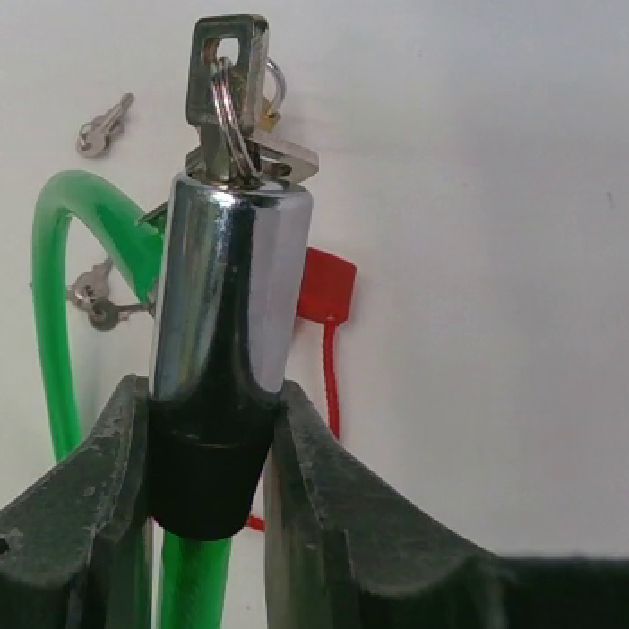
Edge to edge, the chrome cylinder spans 2cm.
